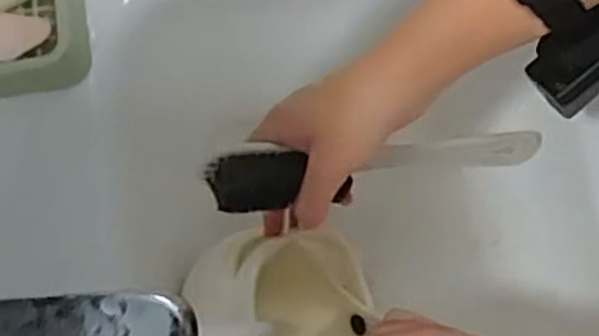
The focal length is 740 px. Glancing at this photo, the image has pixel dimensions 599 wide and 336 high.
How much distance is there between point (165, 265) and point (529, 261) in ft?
0.809

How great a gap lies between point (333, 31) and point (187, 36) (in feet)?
0.323

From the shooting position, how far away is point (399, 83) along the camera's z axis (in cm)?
37.1

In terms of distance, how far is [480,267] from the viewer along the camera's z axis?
0.538m

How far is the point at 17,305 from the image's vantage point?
309 mm

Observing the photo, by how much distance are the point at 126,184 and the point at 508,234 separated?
26.7cm

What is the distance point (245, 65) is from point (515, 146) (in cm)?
19.0

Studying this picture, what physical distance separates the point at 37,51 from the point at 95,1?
60 millimetres

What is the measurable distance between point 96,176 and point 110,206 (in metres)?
0.021

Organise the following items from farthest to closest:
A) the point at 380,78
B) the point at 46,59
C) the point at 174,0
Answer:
the point at 174,0 > the point at 46,59 > the point at 380,78

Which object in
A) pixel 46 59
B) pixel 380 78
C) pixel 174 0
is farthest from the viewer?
pixel 174 0

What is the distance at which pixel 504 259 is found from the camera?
0.523 m

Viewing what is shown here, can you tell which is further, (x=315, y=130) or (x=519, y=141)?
(x=519, y=141)

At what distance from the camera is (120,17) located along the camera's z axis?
1.633ft

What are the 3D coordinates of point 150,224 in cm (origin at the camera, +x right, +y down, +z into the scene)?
(-9.5, 3.6, 48.7)

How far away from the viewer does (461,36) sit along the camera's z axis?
1.169 feet

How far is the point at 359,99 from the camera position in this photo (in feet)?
1.232

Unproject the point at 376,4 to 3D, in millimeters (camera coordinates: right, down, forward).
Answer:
(54, -113, 507)

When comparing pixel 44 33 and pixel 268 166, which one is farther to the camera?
pixel 44 33

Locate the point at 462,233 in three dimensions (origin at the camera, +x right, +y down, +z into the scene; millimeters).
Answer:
(122, 49, 544)

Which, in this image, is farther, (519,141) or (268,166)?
(519,141)

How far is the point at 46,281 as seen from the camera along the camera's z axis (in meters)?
0.461

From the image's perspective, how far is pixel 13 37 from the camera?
0.459m
